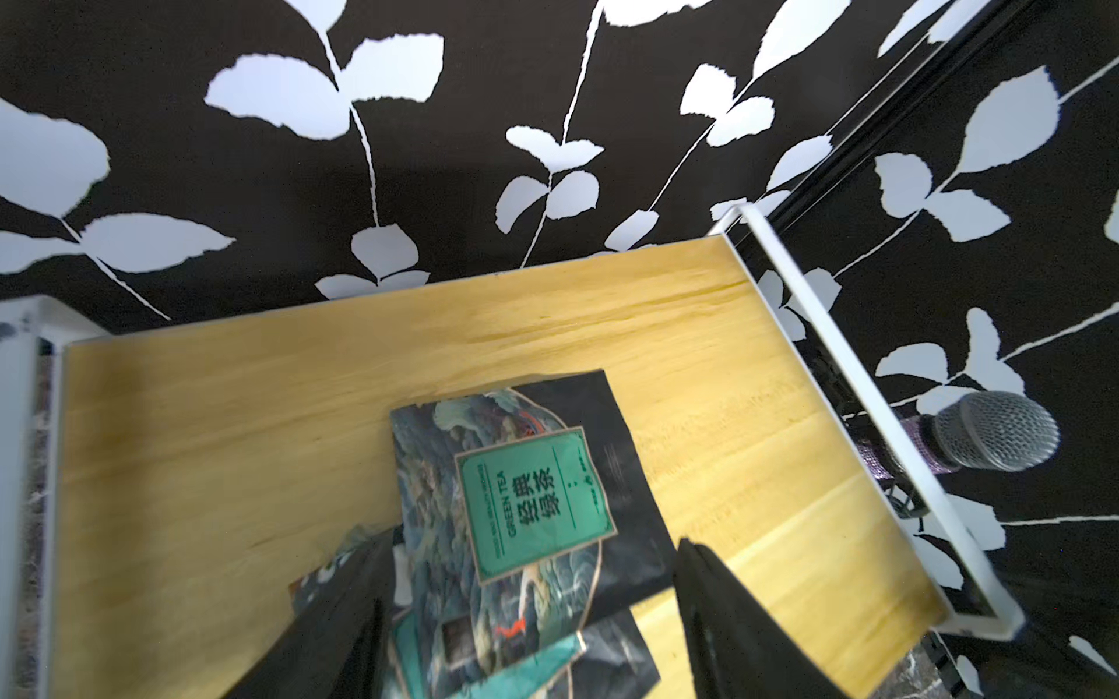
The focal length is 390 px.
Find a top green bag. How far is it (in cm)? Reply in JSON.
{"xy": [532, 502], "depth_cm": 13.1}
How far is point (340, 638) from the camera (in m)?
0.063
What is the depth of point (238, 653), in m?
0.103
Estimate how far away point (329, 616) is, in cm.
6.5
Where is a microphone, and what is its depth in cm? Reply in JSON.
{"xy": [994, 430], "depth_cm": 25.7}
